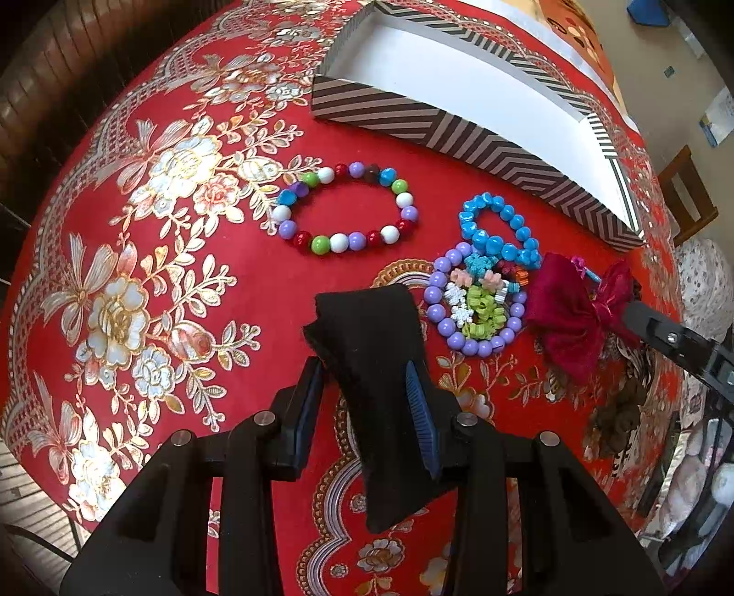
measured depth of pixel (220, 440) - 7.2 cm
measured depth of the box near (459, 133) - 15.0 cm
measured depth of the bow near (569, 321) - 13.9 cm
measured depth of pixel (386, 335) - 12.9 cm
measured depth of pixel (494, 121) - 20.1 cm
measured depth of pixel (430, 120) - 14.6 cm
viewer distance to pixel (344, 353) - 12.4 cm
